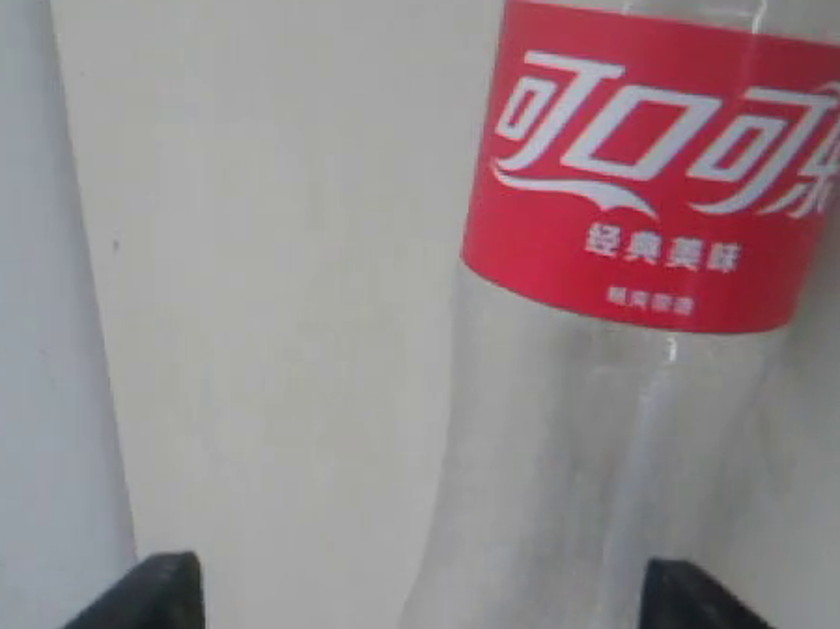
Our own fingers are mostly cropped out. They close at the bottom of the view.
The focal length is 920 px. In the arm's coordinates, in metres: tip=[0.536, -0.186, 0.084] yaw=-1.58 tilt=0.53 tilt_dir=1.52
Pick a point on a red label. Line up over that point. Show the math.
Red label: pixel (661, 159)
Spot straight below the gripper: (641, 412)
Gap right in the picture ≈ 0.010 m
Gap up in the picture ≈ 0.056 m
Picture right, in the arm's axes = (cos(yaw), sin(yaw)) = (cos(-1.58), sin(-1.58)) = (-0.009, -1.000)
Picture up, in the arm's axes = (-sin(yaw), cos(yaw)) = (1.000, -0.009)
Move = gap right × picture right + gap up × picture up = 0.010 × (-0.009, -1.000) + 0.056 × (1.000, -0.009) = (0.056, -0.011) m
Goal = tip + move = (0.536, -0.186) + (0.056, -0.011) = (0.592, -0.197) m
Distance to move = √(0.056² + (-0.011)²) = 0.057 m
Lined up to begin with (within 0.02 m)? 0.057 ≥ 0.02, so no
